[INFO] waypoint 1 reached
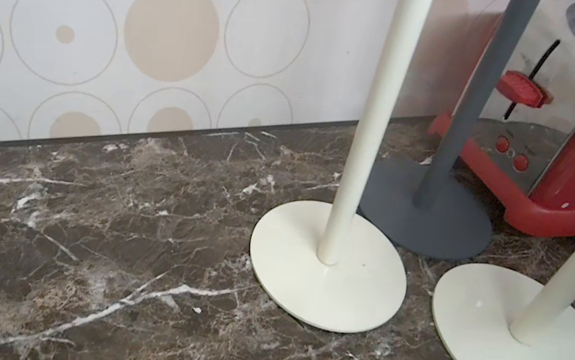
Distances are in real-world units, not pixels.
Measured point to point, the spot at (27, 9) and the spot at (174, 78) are 16.6 cm apart.
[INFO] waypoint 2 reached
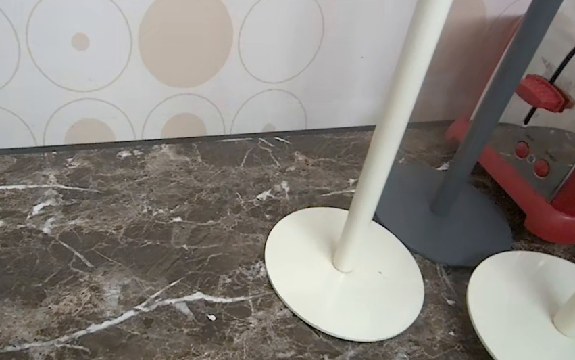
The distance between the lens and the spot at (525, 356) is 35.7 cm.
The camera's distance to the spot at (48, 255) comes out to 35.7 cm.
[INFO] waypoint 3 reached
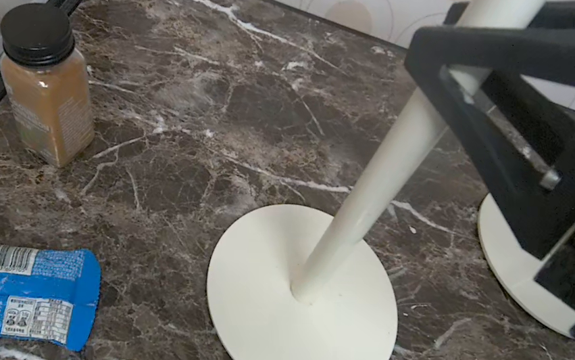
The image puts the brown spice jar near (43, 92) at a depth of 27.1 cm.
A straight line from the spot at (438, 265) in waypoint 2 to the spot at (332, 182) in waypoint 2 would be 13.1 cm long.
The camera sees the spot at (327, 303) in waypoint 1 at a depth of 38.0 cm.
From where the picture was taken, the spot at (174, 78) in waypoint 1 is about 51.6 cm away.
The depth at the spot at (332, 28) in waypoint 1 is 56.3 cm.
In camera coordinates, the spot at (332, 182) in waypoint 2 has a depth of 50.7 cm.
